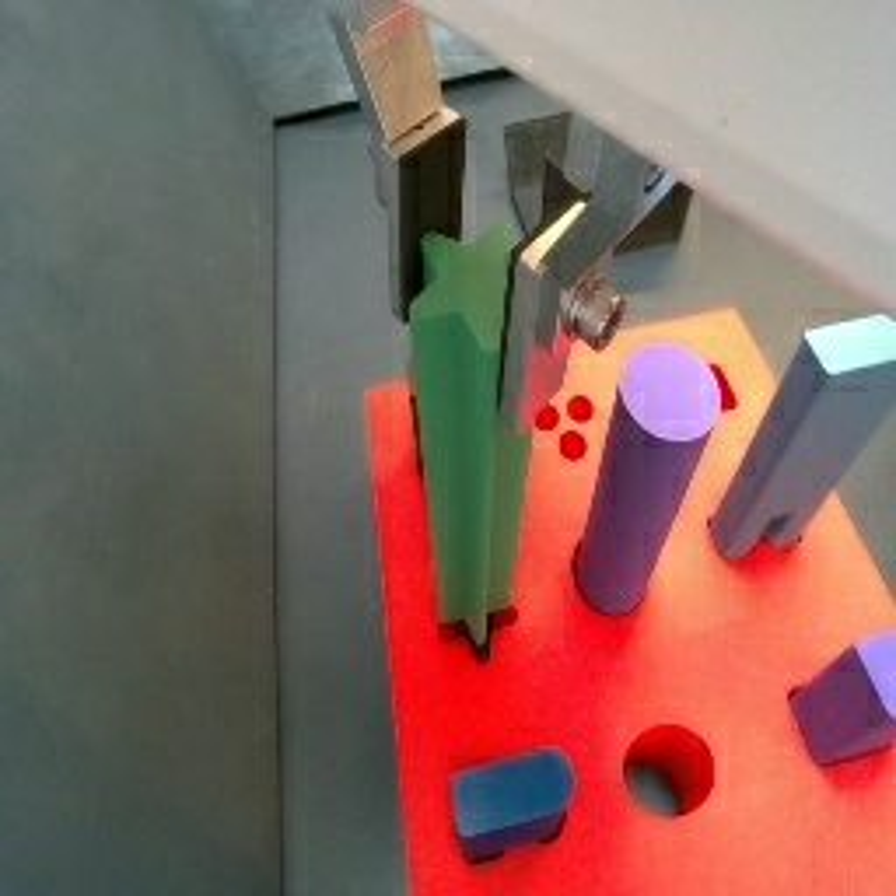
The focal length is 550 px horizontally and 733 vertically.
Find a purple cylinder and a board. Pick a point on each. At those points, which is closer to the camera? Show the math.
Purple cylinder: pixel (635, 481), depth ≈ 19.1 cm
Board: pixel (719, 691), depth ≈ 23.5 cm
Comparison: 19.1 < 23.5
Closer to the camera: purple cylinder
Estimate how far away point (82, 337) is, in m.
0.29
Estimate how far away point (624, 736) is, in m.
0.23
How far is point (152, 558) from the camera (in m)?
0.27
